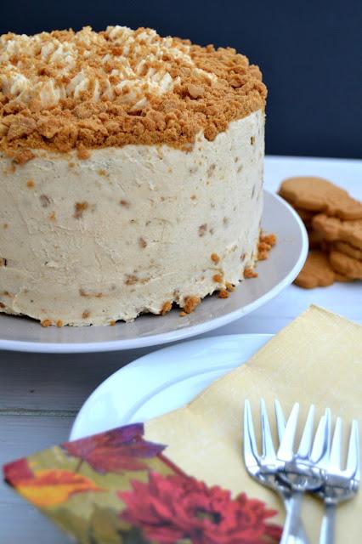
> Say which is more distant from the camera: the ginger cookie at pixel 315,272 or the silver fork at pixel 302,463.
the ginger cookie
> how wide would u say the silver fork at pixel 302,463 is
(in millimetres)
24mm
